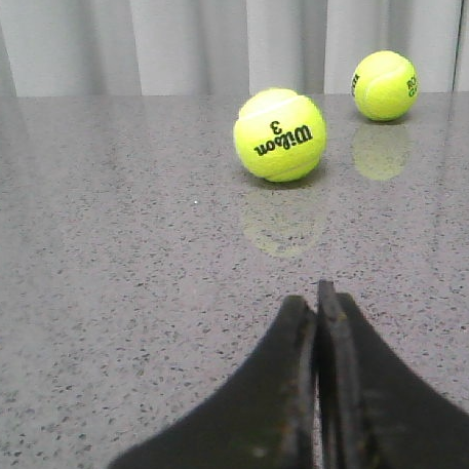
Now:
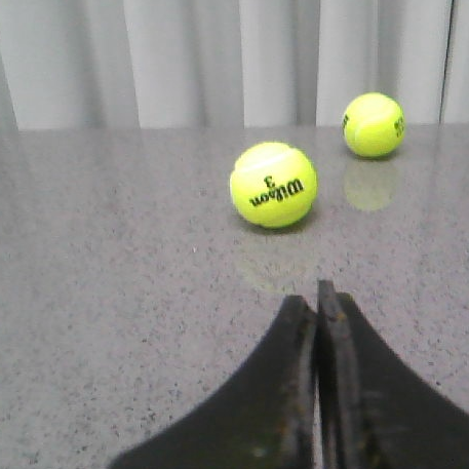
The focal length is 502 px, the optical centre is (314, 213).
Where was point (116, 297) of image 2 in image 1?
[111, 244]
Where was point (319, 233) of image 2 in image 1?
[329, 187]
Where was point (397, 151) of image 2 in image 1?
[409, 115]
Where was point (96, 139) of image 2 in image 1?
[97, 105]
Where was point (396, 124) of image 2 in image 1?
[409, 83]
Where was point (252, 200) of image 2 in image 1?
[258, 148]
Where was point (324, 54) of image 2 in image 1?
[333, 18]
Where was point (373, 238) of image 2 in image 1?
[386, 192]
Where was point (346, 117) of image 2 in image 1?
[356, 76]
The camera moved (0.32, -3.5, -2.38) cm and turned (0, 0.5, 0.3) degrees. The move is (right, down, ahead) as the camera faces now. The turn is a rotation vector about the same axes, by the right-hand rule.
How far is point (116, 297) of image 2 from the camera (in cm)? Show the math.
Same point in image 1: (111, 244)
Lens distortion: small
Corrected for the turn = (111, 244) rotated by (0, -0.5, -0.3) degrees = (106, 245)
Disparity in y = 245 − 297 = -52 px
Pixels from centre = 245 − 213 = 32 px
Depth = (focal length × move down − pixels from centre × move ahead) ÷ disparity = (502 × (-3.5) − 32 × (-2.38)) ÷ (-52) = (-1757 − (-76.16)) ÷ (-52) = -1680.84 ÷ (-52) = 32.3 cm
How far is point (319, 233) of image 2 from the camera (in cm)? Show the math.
Same point in image 1: (329, 187)
Lens distortion: small
Corrected for the turn = (329, 187) rotated by (0, -0.5, -0.3) degrees = (324, 187)
Disparity in y = 187 − 233 = -46 px
Pixels from centre = 187 − 213 = -26 px
Depth = (focal length × move down − pixels from centre × move ahead) ÷ disparity = (502 × (-3.5) − (-26) × (-2.38)) ÷ (-46) = (-1757 − 61.88) ÷ (-46) = -1818.88 ÷ (-46) = 39.5 cm
